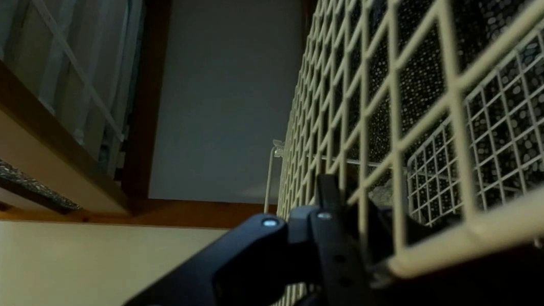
Check: point (267, 112) nearer than 1 meter to camera? Yes or no?
No.
closer to camera: point (89, 8) or point (217, 56)?
Point (89, 8) is in front.
Estimate the distance that separates point (92, 101) and point (132, 30). (Unit: metres)
It's about 0.374 meters.
How far away from the viewer does point (250, 232) sit? (Unit: metres)
0.113 meters.
Estimate the extra distance from the camera to point (92, 101) compared with point (217, 287). (Unit: metres)
Around 0.687 meters deeper.
depth of point (132, 30)
(Unit: metres)
Its depth is about 1.064 meters.
